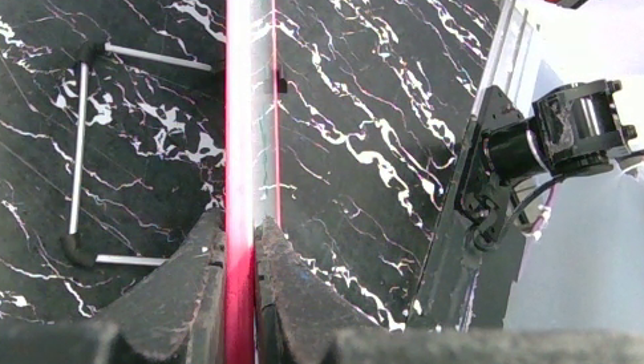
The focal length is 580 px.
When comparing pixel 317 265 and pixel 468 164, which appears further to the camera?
pixel 468 164

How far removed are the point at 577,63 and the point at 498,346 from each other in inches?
37.90

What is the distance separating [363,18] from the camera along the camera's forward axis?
1.977ft

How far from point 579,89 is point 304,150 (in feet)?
0.92

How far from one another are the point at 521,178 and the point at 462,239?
11.2cm

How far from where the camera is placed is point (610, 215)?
85.9 centimetres

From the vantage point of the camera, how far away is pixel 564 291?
720 millimetres

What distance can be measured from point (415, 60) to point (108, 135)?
1.239 feet

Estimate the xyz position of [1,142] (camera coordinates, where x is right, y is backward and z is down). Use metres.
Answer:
(-0.196, -0.328, -0.024)

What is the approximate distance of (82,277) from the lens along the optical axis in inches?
13.52

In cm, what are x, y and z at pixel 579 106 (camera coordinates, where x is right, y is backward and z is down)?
(24.4, -57.9, -7.3)

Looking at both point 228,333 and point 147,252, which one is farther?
point 147,252

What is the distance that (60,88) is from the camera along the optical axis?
0.36 meters

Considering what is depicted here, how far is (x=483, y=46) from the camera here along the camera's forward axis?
2.469 ft

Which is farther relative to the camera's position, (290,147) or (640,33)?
(640,33)

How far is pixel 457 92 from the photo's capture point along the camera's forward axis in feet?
2.24

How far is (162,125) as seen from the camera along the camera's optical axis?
407 millimetres
